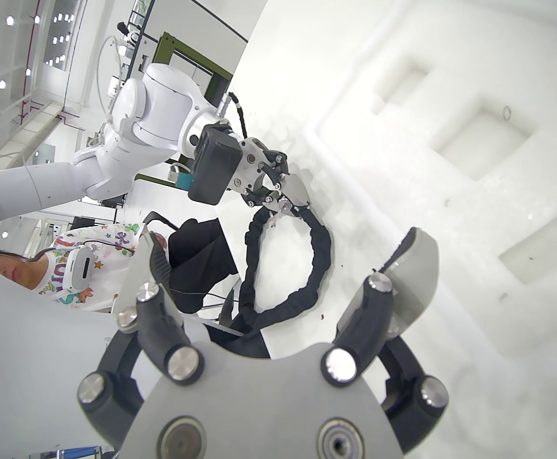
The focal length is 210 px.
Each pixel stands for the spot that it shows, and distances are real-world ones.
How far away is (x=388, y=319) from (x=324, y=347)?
0.027 m

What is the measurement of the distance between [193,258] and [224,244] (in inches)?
6.50

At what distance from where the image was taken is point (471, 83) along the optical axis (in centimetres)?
14.3

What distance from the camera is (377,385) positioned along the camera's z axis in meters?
0.196

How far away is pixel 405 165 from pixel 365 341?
0.547ft

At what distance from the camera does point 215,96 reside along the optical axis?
3.912 ft

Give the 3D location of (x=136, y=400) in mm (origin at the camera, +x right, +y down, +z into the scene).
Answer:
(-45, 60, 64)

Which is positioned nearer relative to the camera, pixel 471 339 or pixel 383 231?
pixel 471 339

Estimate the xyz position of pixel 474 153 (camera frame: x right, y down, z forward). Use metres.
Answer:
(0.152, -0.050, 0.141)

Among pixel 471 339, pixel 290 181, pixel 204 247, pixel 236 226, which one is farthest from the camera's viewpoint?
pixel 204 247

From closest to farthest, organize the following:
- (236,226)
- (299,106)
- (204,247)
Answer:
(299,106), (236,226), (204,247)

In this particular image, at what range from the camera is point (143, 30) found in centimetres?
130.4

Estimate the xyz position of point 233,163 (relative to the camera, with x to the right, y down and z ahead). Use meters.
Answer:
(-0.035, -0.053, 0.191)

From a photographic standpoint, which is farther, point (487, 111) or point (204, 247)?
point (204, 247)

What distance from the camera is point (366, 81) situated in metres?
0.214

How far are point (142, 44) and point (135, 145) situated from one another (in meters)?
1.687

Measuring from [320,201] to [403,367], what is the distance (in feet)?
0.761

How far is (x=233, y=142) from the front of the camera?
18.8 cm

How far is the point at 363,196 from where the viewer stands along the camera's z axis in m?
0.197

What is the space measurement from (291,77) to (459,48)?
0.280 meters

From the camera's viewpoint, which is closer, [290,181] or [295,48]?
[290,181]

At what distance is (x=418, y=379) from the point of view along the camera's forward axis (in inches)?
2.57

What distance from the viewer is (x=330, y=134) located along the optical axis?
0.240m
